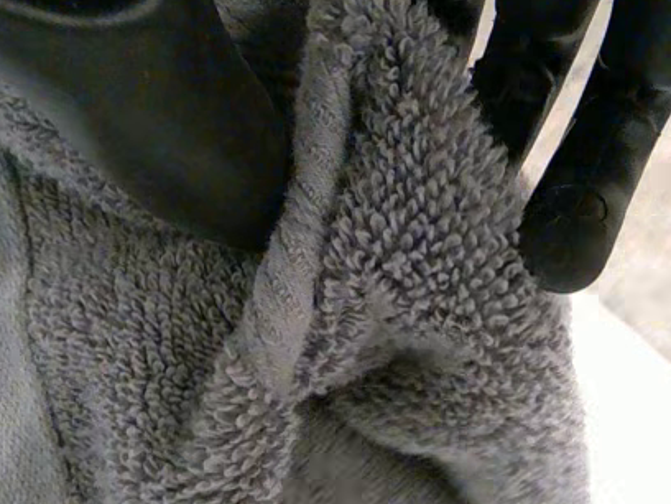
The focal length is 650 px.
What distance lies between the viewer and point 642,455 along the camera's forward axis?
0.477 meters

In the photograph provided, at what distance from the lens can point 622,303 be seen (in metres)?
0.647

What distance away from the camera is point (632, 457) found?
1.536 ft

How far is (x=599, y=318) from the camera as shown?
62.8 centimetres

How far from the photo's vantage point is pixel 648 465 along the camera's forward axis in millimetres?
469

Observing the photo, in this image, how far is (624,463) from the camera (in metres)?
0.457

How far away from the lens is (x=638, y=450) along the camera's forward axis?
47.9cm
